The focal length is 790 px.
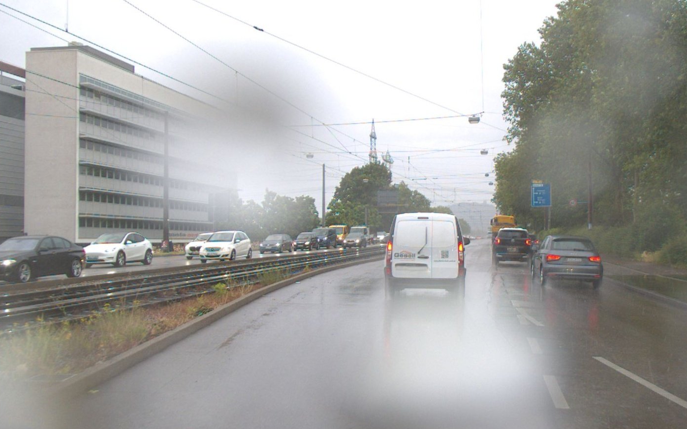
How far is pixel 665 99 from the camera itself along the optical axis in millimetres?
27795

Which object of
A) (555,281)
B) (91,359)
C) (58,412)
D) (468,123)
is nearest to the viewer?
(58,412)

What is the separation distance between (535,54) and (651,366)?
152 ft

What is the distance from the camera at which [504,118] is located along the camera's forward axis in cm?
5600

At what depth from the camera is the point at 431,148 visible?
1610 cm

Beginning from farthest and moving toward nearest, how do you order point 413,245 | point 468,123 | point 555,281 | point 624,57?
point 468,123
point 624,57
point 555,281
point 413,245

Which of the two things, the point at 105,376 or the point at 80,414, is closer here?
the point at 80,414

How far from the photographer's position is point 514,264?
33203 millimetres

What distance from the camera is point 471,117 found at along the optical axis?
4665cm

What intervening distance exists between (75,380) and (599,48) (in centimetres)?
2626

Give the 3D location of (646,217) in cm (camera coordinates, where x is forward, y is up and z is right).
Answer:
(4114, -18, 1611)

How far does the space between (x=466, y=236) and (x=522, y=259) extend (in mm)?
17353

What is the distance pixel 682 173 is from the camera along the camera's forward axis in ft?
89.8

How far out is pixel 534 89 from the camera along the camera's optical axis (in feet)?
174

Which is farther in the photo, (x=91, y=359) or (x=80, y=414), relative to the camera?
(x=91, y=359)

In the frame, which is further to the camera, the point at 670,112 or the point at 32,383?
the point at 670,112

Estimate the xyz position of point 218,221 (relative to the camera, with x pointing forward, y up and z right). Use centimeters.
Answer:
(7898, -66, -1219)

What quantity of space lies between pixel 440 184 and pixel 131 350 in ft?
26.2

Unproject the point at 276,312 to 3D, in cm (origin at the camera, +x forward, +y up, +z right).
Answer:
(1435, -167, -120)

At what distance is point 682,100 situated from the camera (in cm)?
2838

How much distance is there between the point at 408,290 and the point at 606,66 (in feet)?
55.9

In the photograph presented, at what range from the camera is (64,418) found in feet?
21.0

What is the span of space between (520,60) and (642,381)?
48.9 meters
